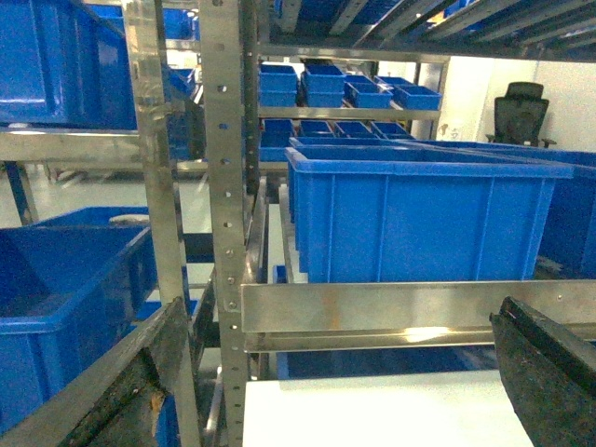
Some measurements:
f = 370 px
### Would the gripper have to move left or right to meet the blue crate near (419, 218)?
Right.

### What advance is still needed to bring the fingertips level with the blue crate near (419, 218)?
342 mm.

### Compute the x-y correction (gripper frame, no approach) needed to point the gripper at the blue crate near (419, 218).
Right 137 mm, then down 157 mm.

